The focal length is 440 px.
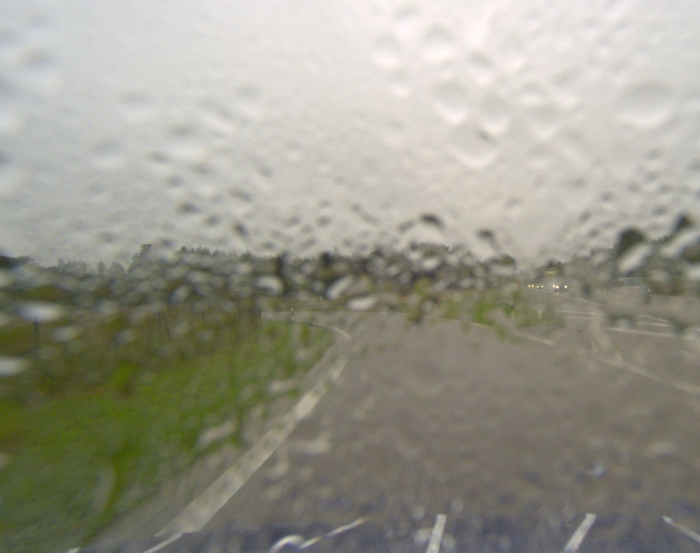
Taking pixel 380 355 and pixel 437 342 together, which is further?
pixel 437 342

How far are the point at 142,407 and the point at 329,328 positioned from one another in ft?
48.9

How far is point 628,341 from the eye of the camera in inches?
391

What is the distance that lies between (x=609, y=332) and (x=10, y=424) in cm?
1337

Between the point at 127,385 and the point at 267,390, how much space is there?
3616 mm

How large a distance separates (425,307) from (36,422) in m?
27.4

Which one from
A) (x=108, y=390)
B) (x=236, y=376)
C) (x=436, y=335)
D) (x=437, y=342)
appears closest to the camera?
(x=108, y=390)

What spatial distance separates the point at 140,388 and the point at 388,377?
4728 millimetres

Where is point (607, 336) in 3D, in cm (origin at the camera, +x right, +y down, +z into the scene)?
(734, 171, 1130)

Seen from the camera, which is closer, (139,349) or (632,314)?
(139,349)

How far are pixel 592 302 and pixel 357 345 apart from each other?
74.8ft

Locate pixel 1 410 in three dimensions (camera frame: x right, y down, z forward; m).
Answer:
(-4.88, 1.97, 7.57)

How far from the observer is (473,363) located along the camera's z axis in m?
9.08

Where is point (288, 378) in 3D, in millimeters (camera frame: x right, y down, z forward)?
(-1097, 2002, 9020)

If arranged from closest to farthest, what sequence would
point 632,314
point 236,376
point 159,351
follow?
point 236,376 → point 159,351 → point 632,314

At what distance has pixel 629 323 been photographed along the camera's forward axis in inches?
546

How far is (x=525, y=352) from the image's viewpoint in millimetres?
9906

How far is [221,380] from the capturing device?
33.0ft

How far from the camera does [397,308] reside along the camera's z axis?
31197 millimetres

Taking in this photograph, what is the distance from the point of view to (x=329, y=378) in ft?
29.5

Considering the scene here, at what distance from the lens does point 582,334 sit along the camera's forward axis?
11.9 metres

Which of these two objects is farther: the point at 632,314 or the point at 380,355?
the point at 632,314

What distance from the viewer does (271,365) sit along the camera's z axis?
1094cm
